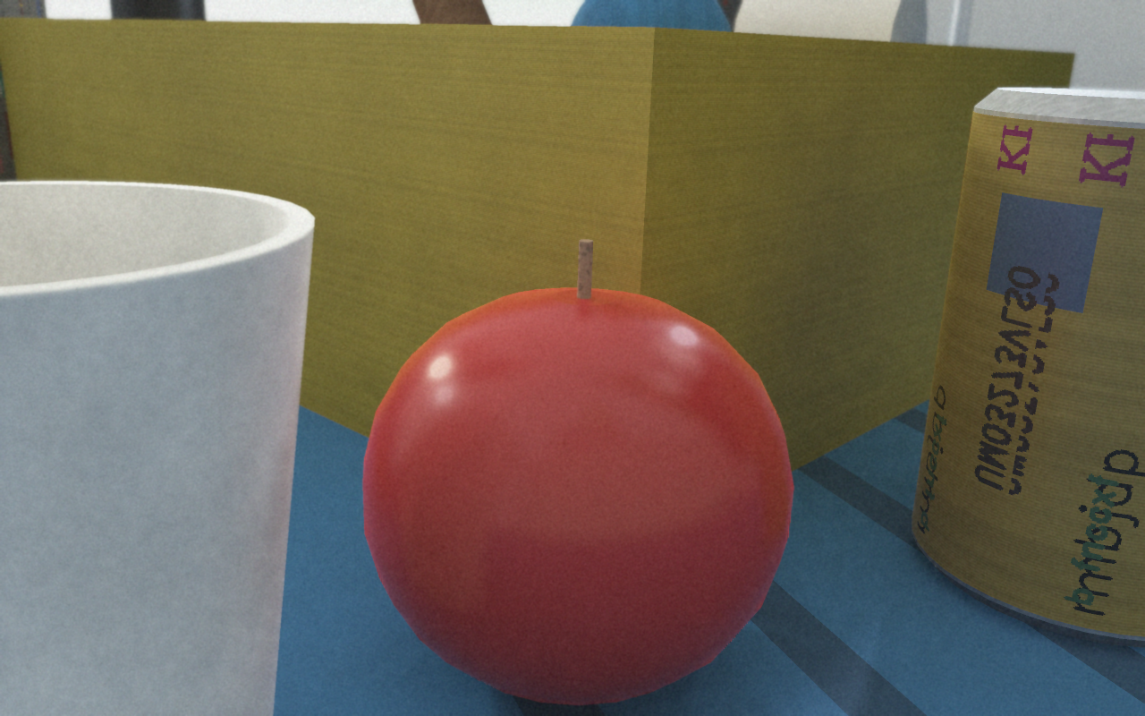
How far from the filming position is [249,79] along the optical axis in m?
0.307

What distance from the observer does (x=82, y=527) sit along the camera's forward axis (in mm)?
100

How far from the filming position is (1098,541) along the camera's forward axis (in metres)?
0.198

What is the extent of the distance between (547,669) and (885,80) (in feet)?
0.640

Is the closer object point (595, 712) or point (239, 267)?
point (239, 267)

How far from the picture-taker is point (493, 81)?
23.3cm

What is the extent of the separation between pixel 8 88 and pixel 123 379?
0.430 metres

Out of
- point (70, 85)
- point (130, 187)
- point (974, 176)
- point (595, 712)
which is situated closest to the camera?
point (130, 187)

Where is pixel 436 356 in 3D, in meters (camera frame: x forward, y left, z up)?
(0.167, 0.023, 0.000)

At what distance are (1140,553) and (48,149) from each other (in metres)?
0.435

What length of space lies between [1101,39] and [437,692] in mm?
4726

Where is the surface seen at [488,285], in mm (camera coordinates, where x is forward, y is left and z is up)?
(248, 21, 18)

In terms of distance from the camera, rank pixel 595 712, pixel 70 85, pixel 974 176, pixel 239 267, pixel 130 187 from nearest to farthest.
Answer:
pixel 239 267, pixel 130 187, pixel 595 712, pixel 974 176, pixel 70 85

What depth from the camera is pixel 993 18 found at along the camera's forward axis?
182.22 inches

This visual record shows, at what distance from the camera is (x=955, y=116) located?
0.313 m

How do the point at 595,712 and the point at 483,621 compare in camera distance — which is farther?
the point at 595,712

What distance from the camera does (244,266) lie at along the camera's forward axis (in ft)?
0.348

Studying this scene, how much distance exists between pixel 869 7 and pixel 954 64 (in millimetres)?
174

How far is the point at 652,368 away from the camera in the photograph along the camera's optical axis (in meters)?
0.157

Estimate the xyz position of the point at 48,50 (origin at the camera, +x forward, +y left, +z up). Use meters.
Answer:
(0.409, 0.218, 0.128)

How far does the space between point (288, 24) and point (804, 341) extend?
0.174m

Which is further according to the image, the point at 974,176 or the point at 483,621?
the point at 974,176

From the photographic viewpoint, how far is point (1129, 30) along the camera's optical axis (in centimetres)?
399.0
